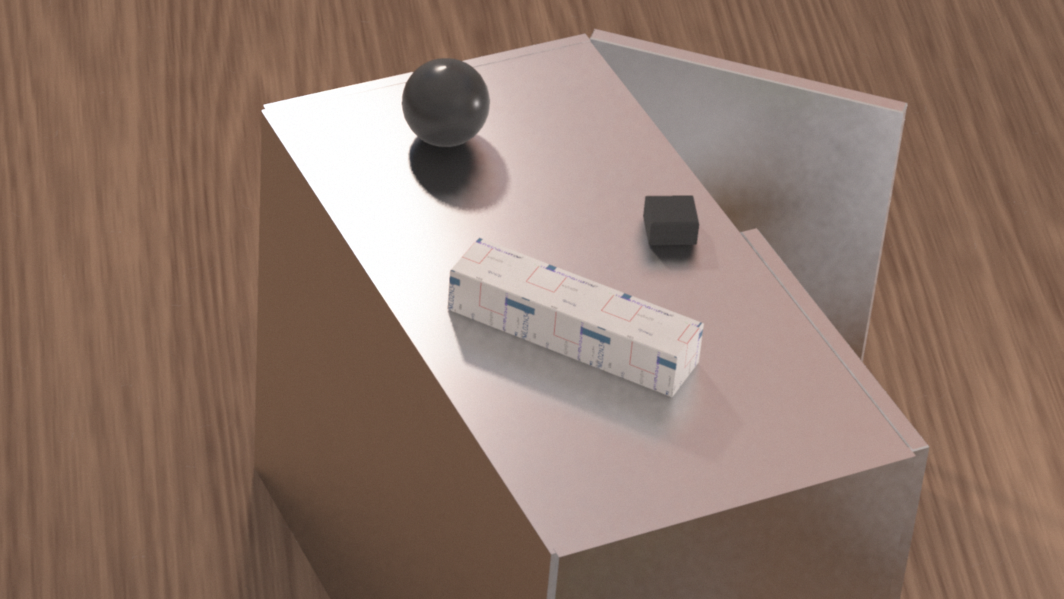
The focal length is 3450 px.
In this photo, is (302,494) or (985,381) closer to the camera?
(302,494)

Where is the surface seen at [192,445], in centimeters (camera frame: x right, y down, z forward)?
(-28.3, 12.1, 288.2)

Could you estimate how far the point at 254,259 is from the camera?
3.071 m

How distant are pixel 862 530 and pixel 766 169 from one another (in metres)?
0.441

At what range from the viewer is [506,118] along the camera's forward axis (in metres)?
2.640

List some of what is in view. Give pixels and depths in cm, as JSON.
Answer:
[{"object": "box", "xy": [575, 316], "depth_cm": 240.9}, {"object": "ball", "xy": [445, 102], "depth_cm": 256.1}]

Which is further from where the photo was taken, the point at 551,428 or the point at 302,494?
the point at 302,494

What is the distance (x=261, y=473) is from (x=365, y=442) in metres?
0.287

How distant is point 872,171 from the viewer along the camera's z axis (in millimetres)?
2724

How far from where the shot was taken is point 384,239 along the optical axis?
99.18 inches

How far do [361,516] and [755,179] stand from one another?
1.396ft

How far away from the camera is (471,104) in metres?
2.568

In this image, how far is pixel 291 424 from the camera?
2.743 meters

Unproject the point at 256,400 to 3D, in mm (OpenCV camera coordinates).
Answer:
(-225, 82, 2815)

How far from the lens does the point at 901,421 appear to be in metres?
2.405

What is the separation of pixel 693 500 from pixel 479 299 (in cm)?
22.8

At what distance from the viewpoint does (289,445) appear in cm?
276.0
